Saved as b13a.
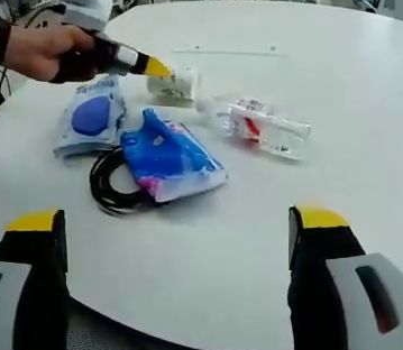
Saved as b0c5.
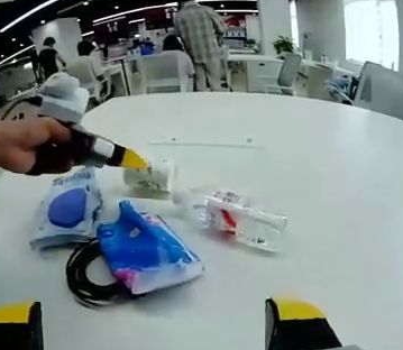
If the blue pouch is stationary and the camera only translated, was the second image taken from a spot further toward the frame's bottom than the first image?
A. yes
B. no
B
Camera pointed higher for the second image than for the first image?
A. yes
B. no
A
